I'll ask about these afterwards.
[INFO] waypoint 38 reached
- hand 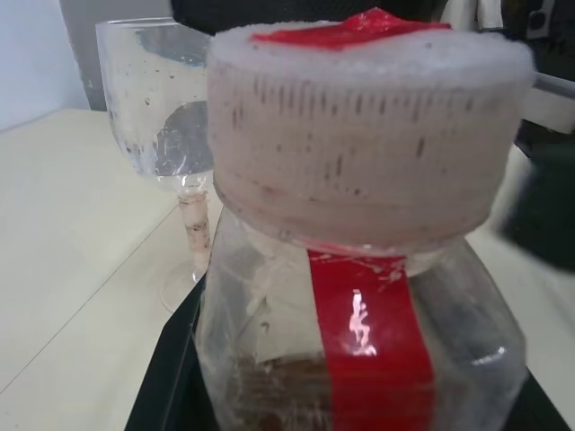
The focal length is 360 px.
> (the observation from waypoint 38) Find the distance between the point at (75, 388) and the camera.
About 22.5 cm.
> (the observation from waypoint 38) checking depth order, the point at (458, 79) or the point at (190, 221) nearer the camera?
The point at (458, 79).
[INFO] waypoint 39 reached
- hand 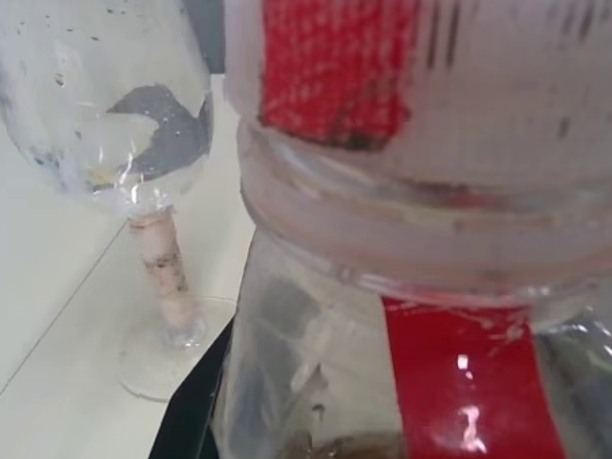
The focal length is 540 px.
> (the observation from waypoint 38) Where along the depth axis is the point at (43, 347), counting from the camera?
About 25.3 cm.
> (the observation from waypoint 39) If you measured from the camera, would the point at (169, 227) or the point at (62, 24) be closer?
The point at (62, 24).
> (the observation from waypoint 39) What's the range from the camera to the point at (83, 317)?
About 33.8 cm.
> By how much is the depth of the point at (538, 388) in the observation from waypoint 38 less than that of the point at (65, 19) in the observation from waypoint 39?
9.3 cm.
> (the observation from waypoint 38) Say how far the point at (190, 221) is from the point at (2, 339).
About 17.7 cm.
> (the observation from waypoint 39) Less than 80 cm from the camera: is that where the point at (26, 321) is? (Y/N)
Y.
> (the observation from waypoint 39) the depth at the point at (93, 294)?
About 35.4 cm.
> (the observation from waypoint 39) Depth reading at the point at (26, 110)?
About 17.7 cm.
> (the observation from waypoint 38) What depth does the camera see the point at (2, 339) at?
About 26.0 cm.
